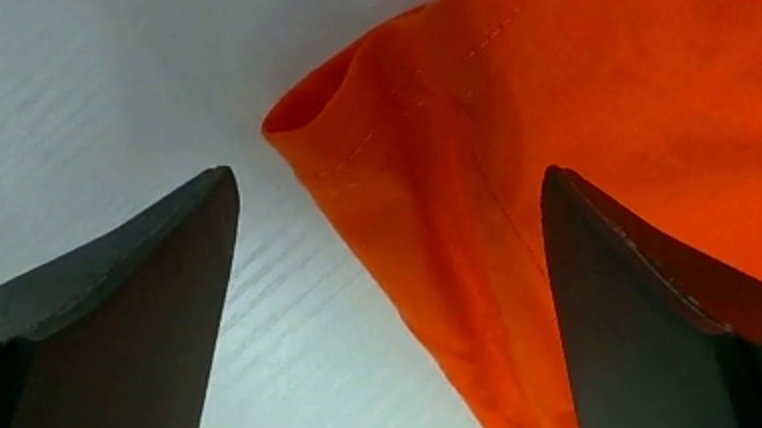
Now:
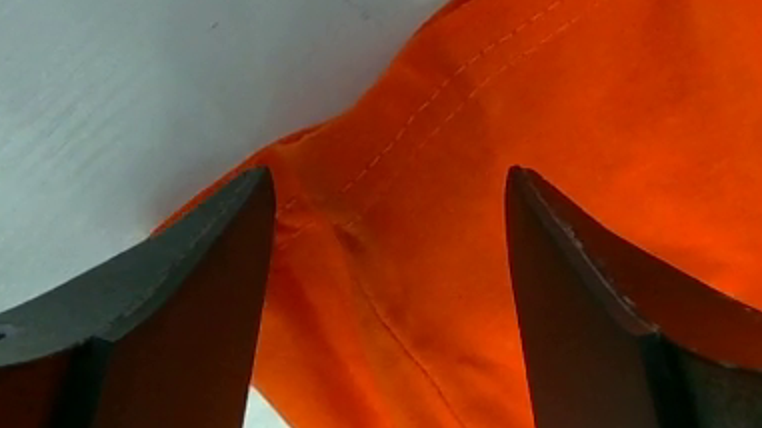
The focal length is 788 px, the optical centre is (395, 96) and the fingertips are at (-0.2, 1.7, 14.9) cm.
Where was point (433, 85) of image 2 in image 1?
out of view
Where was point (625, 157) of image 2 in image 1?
[720, 45]
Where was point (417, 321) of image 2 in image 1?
[525, 198]
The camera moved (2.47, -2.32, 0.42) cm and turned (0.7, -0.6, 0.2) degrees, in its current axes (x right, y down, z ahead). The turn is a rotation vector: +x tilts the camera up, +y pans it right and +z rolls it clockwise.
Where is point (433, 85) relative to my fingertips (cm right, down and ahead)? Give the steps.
In image 1: out of view, so can't triangulate
Depth by eye ≈ 16.0 cm
Right of the camera = (x - centre x) × depth / focal length = (433 - 395) × 16.0 / 788 = 0.8 cm
Down from the camera = (y - centre y) × depth / focal length = (85 - 96) × 16.0 / 788 = -0.2 cm
From the fingertips = (right, down, depth) - fingertips = (0.8, -0.2, 16.0) - (-0.2, 1.7, 14.9) = (1.0, -1.9, 1.1) cm
Is that point where the fingertips would close? no
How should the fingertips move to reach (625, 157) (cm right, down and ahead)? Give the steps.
In image 1: (720, 45)
Lens distortion: small
Without the rotation = (720, 45) rotated by (-0.7, 0.6, -0.2) degrees = (729, 53)
Parallax in x = 729 - 625 = 104 px
Pixels from centre = 729 - 395 = 334 px
Depth = (focal length × move right - pixels from centre × move ahead) / parallax = (788 × 2.47 - 334 × 0.42) / 104 = (1946.36 - 140.28) / 104 = 1806.08 / 104 = 17.4 cm
Right of the camera = (x - centre x) × depth / focal length = (625 - 395) × 17.4 / 788 = 5.1 cm
Down from the camera = (y - centre y) × depth / focal length = (157 - 96) × 17.4 / 788 = 1.3 cm
From the fingertips = (right, down, depth) - fingertips = (5.1, 1.3, 17.4) - (-0.2, 1.7, 14.9) = (5.3, -0.4, 2.5) cm
Is that point where the fingertips would close? no
